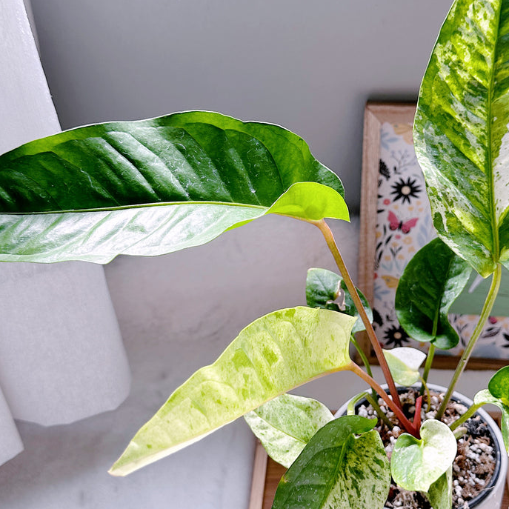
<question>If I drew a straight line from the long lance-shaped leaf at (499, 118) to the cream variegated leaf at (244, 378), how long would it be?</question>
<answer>Estimated: 16.5 cm.</answer>
